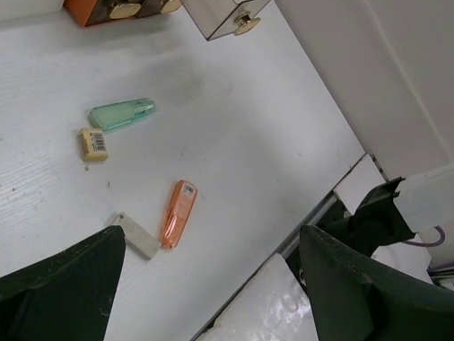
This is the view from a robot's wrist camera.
**Question:** depth of the orange highlighter
**Answer:** About 40.4 cm

**Question:** Determine whether the orange highlighter is wider than 5 cm. Answer yes or no.
**Answer:** No

**Question:** 4 cm of clearance, enough for the yellowish eraser at <91, 139>? Answer yes or no.
**Answer:** Yes

**Question:** Quick question, how long is the yellowish eraser at <91, 139>?
**Answer:** About 3.5 cm

**Question:** Can you tell how far the yellowish eraser at <91, 139> is from the camera?
**Answer:** About 35.7 cm

